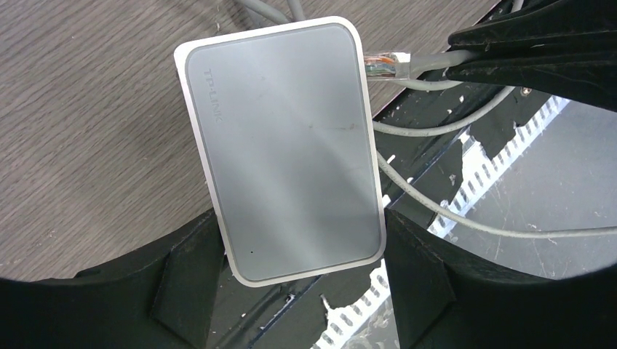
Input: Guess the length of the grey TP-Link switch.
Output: about 102 mm
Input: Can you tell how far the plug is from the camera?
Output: about 126 mm
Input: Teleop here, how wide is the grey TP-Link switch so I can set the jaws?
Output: about 68 mm
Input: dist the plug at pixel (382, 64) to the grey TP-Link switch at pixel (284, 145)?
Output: about 51 mm
